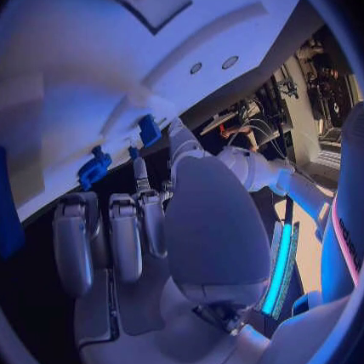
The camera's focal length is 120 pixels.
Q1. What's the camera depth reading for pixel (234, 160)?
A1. The camera is 26.7 centimeters from pixel (234, 160).

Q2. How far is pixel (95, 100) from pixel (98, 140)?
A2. The distance is about 6.0 centimeters.

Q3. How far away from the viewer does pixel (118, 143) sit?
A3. About 15.7 centimeters from the camera.

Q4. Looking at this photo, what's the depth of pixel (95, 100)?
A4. That's 5.8 centimeters.

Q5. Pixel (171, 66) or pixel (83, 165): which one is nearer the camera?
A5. Going with pixel (171, 66).

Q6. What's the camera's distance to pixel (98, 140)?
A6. 10.6 centimeters or so.

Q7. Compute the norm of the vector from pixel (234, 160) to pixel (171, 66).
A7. Best guess: 24.2 centimeters.

